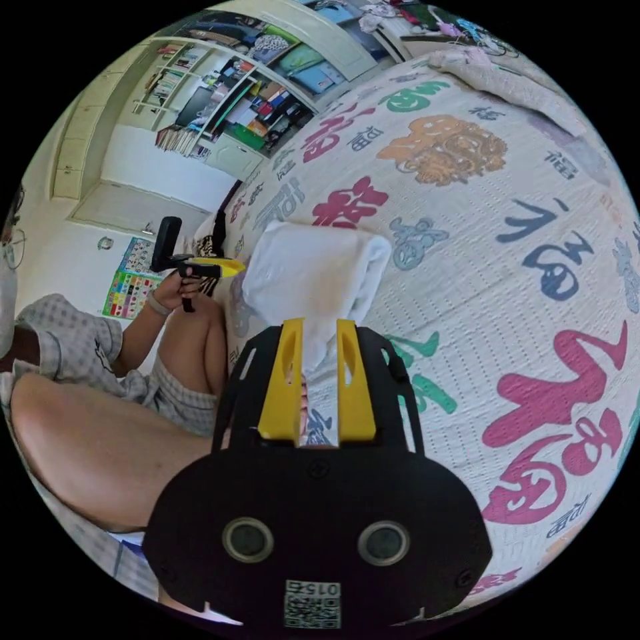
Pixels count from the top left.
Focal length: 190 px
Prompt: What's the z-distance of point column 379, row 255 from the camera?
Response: Approx. 20.2 cm

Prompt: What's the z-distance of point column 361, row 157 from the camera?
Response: Approx. 24.0 cm

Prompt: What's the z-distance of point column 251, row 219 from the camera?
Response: Approx. 45.5 cm

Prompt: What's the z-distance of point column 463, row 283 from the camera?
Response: Approx. 14.0 cm

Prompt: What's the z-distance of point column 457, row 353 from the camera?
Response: Approx. 13.9 cm

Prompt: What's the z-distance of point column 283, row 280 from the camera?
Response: Approx. 28.8 cm

